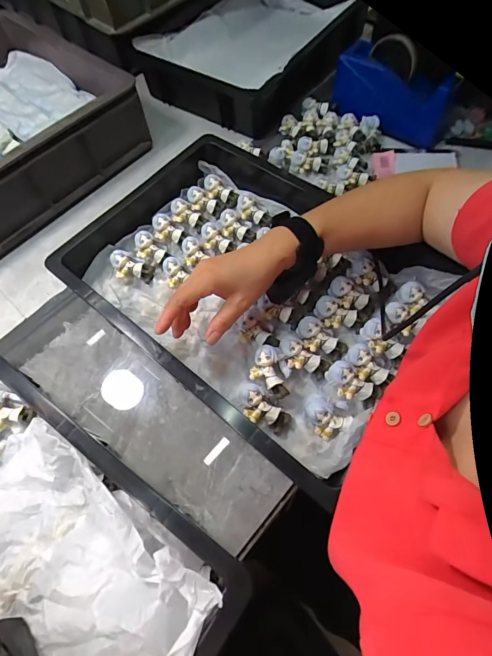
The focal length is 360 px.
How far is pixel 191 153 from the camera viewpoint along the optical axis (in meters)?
0.48

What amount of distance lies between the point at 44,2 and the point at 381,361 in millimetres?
777

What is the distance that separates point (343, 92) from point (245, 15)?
0.604 feet

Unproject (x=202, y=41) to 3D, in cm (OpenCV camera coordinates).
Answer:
(-6.3, -42.0, 52.8)

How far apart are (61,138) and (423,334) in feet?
1.67

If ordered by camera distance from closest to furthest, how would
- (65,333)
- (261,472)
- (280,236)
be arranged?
(280,236)
(261,472)
(65,333)

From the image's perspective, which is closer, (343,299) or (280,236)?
(280,236)

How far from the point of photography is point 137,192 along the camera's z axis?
1.565ft

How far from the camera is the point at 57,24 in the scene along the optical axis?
0.63 meters

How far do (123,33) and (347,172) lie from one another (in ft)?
1.23

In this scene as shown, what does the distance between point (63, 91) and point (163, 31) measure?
18.3 cm

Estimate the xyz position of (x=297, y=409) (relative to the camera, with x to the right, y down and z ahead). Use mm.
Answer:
(57, 91, 402)

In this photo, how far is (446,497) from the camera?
0.20m

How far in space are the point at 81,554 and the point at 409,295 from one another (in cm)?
43.4

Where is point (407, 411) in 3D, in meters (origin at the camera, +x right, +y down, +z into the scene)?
(0.128, 0.066, 0.286)

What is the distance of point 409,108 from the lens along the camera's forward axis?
0.52m

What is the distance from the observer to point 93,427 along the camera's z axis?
0.43 meters

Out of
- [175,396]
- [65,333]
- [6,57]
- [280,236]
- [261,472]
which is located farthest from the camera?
[6,57]

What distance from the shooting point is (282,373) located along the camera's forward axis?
1.338ft

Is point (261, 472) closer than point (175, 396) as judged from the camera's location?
Yes

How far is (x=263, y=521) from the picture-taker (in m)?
0.38

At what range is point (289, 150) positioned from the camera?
531mm

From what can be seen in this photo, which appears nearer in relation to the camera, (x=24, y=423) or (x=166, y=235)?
(x=24, y=423)
